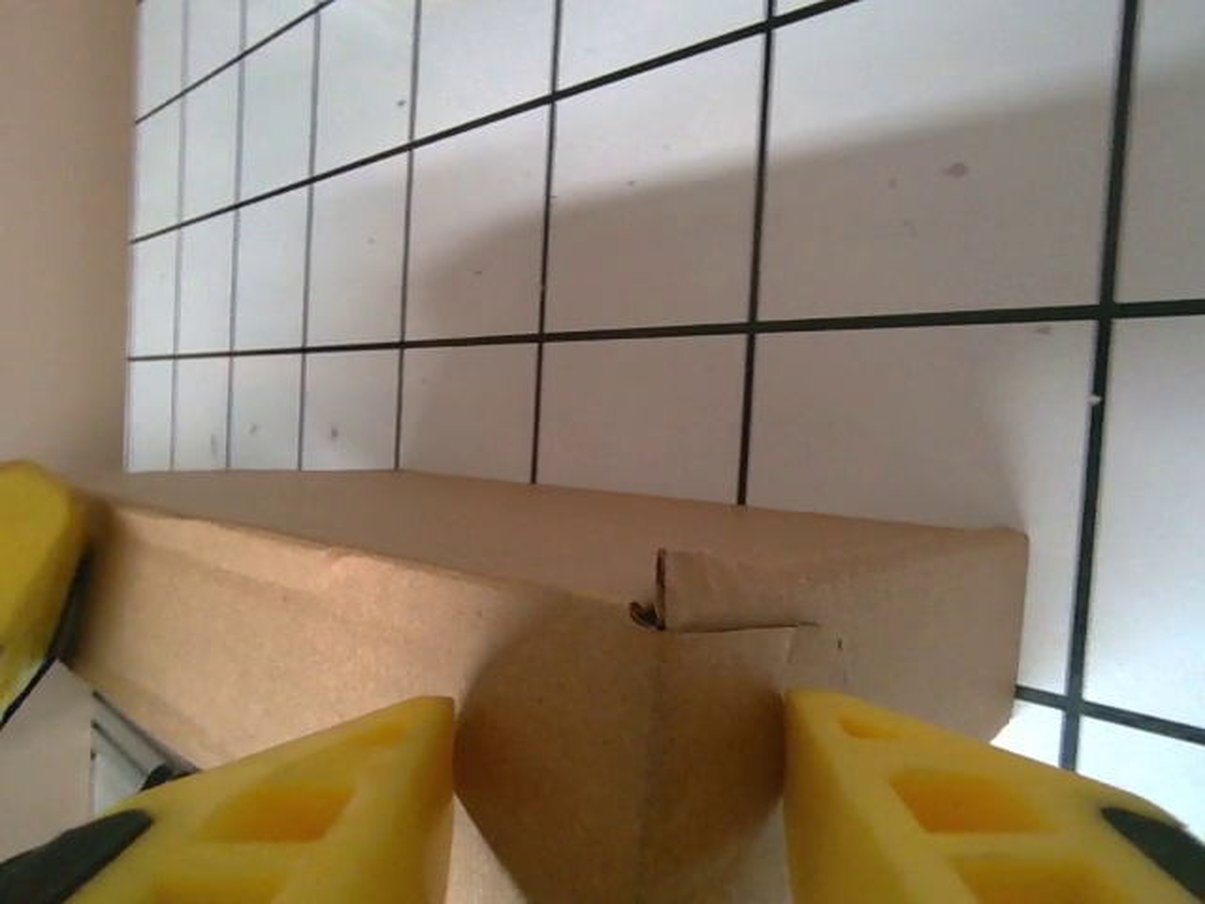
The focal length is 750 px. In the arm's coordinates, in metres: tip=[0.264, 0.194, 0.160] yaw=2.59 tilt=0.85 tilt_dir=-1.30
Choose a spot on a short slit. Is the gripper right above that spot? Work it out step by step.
Short slit: pixel (659, 592)
Spot straight below the gripper: (618, 734)
Error right in the picture ≈ 0.015 m
Error up in the picture ≈ 0.020 m
Picture right, in the arm's axes = (cos(yaw), sin(yaw)) = (cos(2.59), sin(2.59)) = (-0.852, 0.524)
Picture up, in the arm's axes = (-sin(yaw), cos(yaw)) = (-0.524, -0.852)
Move = error right × picture right + error up × picture up = 0.015 × (-0.852, 0.524) + 0.020 × (-0.524, -0.852) = (-0.023, -0.009) m
Target = tip + move = (0.264, 0.194) + (-0.023, -0.009) = (0.241, 0.185) m
Distance to move = √((-0.023)² + (-0.009)²) = 0.025 m
Lined up (within 0.02 m)? 0.025 ≥ 0.02, so no
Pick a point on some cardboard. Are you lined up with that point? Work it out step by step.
Cardboard: pixel (377, 584)
Spot straight below the gripper: (618, 734)
Error right in the picture ≈ -0.033 m
Error up in the picture ≈ 0.018 m
Picture right, in the arm's axes = (cos(yaw), sin(yaw)) = (cos(2.59), sin(2.59)) = (-0.852, 0.524)
Picture up, in the arm's axes = (-sin(yaw), cos(yaw)) = (-0.524, -0.852)
Move = error right × picture right + error up × picture up = -0.033 × (-0.852, 0.524) + 0.018 × (-0.524, -0.852) = (0.019, -0.033) m
Target = tip + move = (0.264, 0.194) + (0.019, -0.033) = (0.283, 0.161) m
Distance to move = √(0.019² + (-0.033)²) = 0.038 m
Lined up (within 0.02 m)? 0.038 ≥ 0.02, so no
